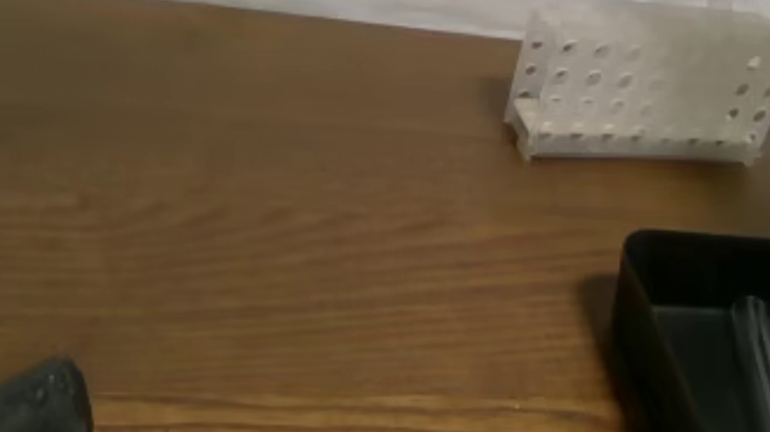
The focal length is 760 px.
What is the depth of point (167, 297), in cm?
34.4
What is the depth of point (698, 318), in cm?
39.1
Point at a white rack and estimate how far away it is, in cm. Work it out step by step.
Location: (646, 83)
Edges: (653, 158), (656, 3)
Span in pixels = √((656 − 653)² + (158 − 3)²) = 155 px
Real span ≈ 10.5 cm
Distance = focal length × real span ÷ span in pixels = 760 × 10.5 ÷ 155 = 51.5 cm
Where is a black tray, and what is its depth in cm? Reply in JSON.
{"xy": [658, 339], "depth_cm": 32.2}
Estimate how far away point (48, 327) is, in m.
0.316
